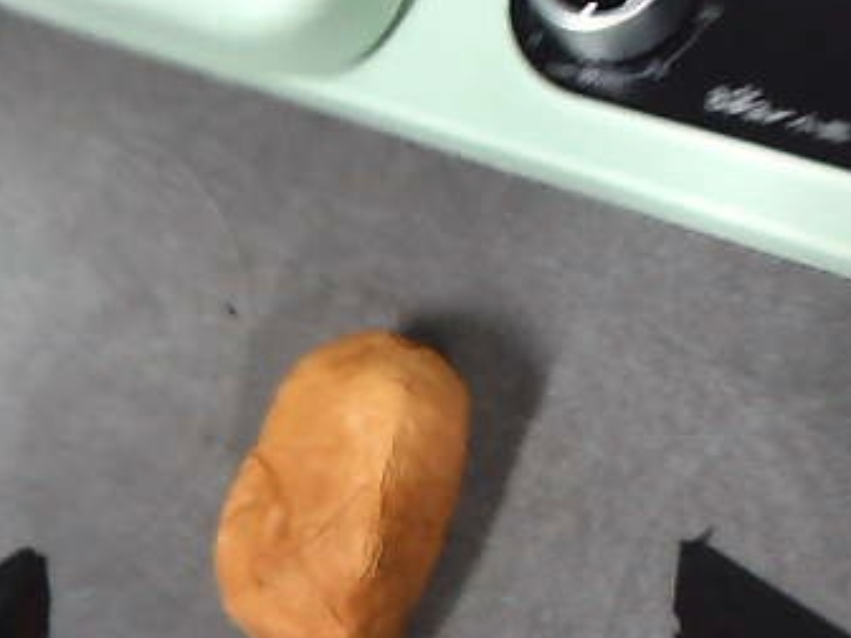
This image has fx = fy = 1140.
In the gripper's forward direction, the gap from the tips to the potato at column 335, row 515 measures 0.135 m.
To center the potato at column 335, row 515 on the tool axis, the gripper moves 0.006 m to the left and 0.074 m down.
